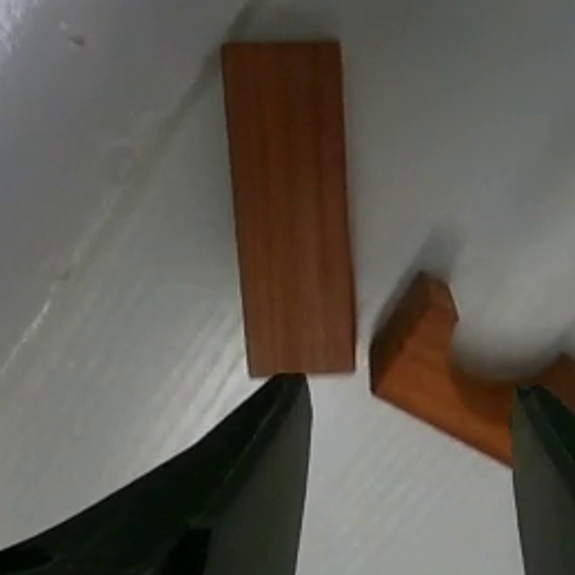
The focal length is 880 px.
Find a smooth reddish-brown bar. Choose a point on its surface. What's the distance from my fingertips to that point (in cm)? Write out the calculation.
Where the fingertips would meet: at (401, 413), depth ≈ 14.9 cm
Smooth reddish-brown bar: at (280, 85), depth ≈ 21.6 cm
Forward = object depth - fingertip depth = 21.6 - 14.9 = 6.7 cm
Right of the fingertips ≈ -3.1 cm
Down from the fingertips ≈ -7.1 cm
Total distance = √(forward² + right² + down²) = √(6.7² + (-3.1)² + (-7.1)²) = 10.2 cm
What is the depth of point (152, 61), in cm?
22.0
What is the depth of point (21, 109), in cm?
22.1
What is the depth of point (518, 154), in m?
0.24
